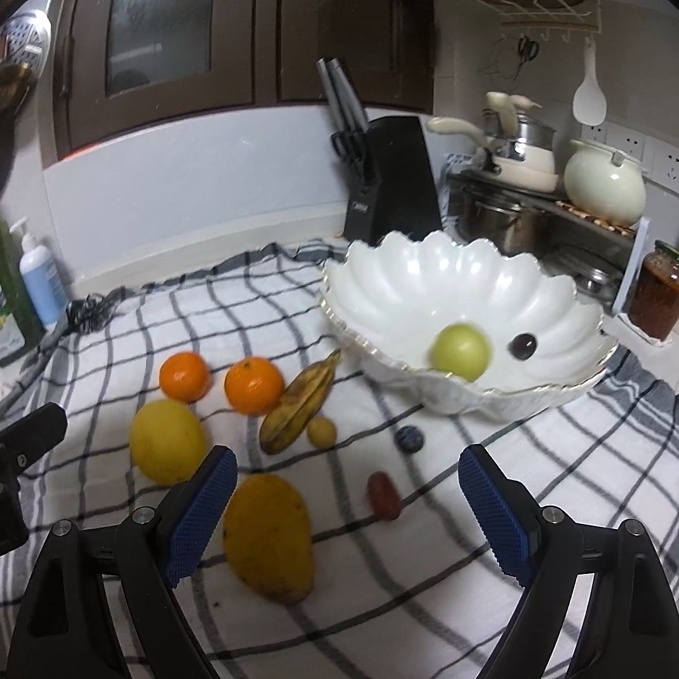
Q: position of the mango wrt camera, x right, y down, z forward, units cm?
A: -4.0, 9.0, 14.1
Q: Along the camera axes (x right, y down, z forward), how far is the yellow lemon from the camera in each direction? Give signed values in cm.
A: -10.9, 4.9, 17.0
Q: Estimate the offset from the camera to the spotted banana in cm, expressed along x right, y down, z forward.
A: -3.2, 3.0, 22.6
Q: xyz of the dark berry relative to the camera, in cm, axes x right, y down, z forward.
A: 4.3, 5.4, 21.5
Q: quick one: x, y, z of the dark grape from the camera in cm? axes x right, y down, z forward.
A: 16.9, -1.2, 27.7
